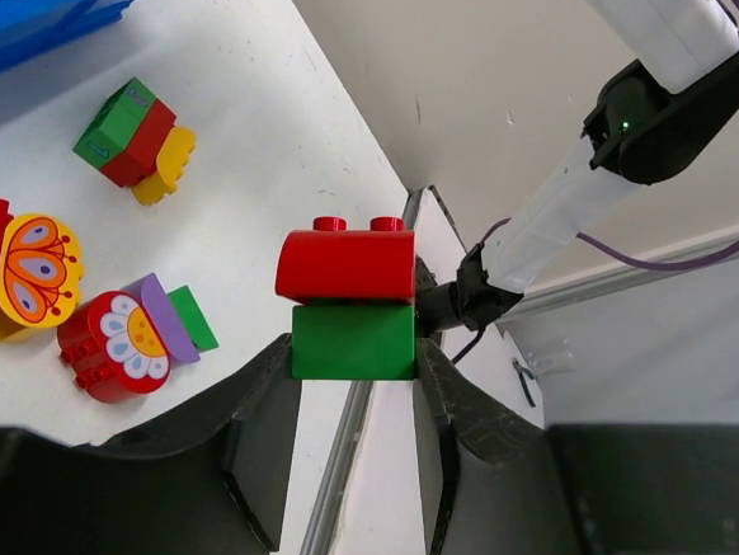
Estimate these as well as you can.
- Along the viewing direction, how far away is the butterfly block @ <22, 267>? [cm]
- 24.9 cm
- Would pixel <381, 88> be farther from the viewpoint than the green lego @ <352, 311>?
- yes
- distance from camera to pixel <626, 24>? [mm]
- 357 mm
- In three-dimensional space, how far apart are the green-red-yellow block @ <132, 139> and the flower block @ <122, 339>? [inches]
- 5.5 in
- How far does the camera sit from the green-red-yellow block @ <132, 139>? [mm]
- 335 mm
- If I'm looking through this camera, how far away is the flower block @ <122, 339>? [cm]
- 28.2 cm
